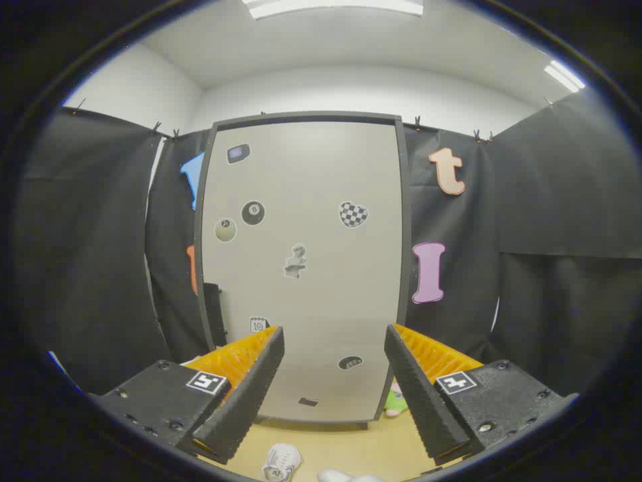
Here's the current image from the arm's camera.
Depth to the spot at column 252, row 100, please. (Unit: centimeters) -> 110.9cm
Depth to the spot at column 301, row 84, please. (Unit: centimeters) -> 110.6cm
Depth to the spot at column 227, row 97, please. (Unit: centimeters) -> 112.5cm
Depth to the spot at column 443, row 118, please. (Unit: centimeters) -> 103.0cm
Depth to the spot at column 196, row 126, please. (Unit: centimeters) -> 111.0cm
Depth to the spot at column 382, row 100, please. (Unit: centimeters) -> 106.6cm
What's the camera's distance to the spot at column 371, row 99, in centimeters? -> 107.1cm
